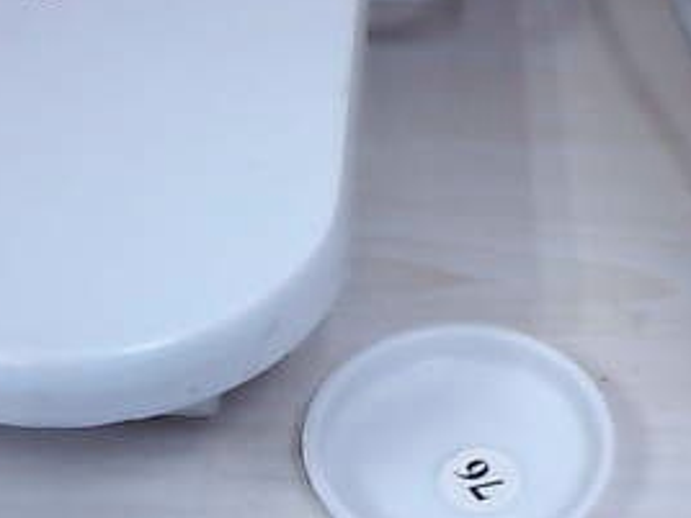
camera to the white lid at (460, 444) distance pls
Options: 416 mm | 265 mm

265 mm

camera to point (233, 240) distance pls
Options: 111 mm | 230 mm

230 mm

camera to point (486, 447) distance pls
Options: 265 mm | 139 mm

265 mm

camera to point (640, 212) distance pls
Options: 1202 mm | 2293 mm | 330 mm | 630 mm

330 mm

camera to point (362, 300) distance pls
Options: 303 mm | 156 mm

303 mm

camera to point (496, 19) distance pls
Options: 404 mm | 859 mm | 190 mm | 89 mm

404 mm

